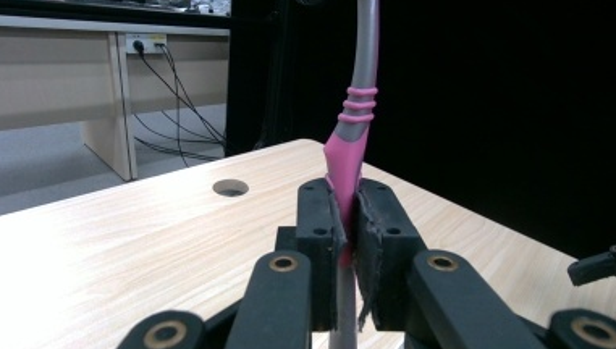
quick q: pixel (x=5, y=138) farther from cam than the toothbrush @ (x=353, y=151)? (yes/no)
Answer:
yes
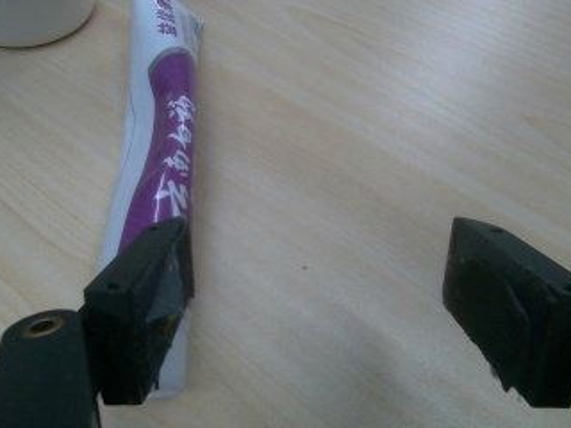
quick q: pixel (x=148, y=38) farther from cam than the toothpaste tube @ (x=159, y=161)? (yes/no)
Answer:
yes
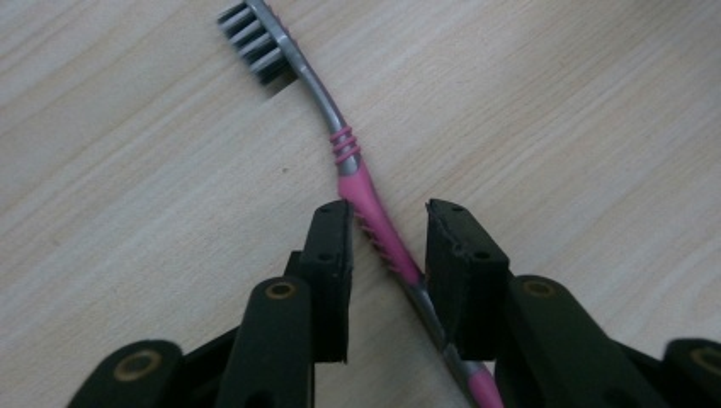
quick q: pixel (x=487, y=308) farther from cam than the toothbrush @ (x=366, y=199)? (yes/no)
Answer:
no
